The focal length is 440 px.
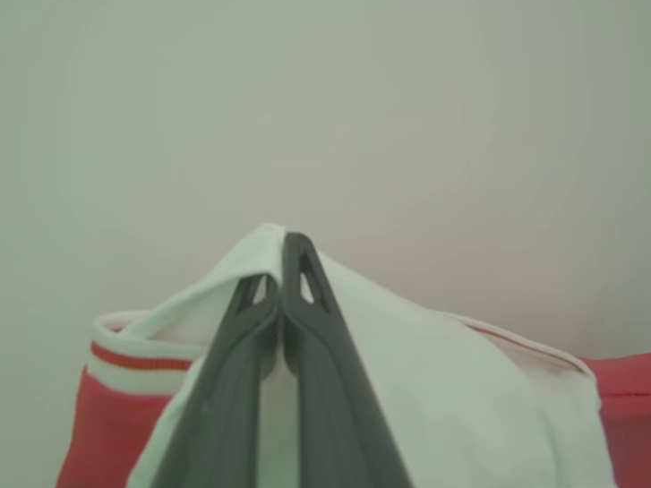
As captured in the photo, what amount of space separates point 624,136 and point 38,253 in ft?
1.561

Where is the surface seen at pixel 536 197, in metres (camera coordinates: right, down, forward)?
(0.178, -0.040, 0.384)

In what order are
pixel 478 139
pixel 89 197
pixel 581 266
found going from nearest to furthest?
1. pixel 89 197
2. pixel 478 139
3. pixel 581 266

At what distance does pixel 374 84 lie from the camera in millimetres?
293

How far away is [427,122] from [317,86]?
8.8cm

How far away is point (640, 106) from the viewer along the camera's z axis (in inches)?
15.69

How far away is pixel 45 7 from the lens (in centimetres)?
20.8

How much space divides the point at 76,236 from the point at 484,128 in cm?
29.8

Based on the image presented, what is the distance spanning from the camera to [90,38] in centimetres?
21.8

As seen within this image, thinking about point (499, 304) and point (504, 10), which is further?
point (499, 304)

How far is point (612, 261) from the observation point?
1.452ft

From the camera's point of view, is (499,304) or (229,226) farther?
(499,304)

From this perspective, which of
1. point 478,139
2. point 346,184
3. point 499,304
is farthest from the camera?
point 499,304

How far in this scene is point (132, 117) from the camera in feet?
0.773

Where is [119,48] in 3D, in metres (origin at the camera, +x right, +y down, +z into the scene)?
(-0.114, -0.109, 0.225)

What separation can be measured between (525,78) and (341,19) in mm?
157

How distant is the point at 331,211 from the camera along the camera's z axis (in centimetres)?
30.3

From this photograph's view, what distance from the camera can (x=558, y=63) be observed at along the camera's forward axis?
0.349 metres

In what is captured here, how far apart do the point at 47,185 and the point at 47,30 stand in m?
0.084

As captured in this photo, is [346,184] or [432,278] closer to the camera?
[346,184]

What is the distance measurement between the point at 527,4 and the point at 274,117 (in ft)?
0.679

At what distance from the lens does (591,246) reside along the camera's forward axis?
16.83 inches

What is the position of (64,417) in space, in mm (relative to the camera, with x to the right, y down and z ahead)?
(-173, 117, 267)
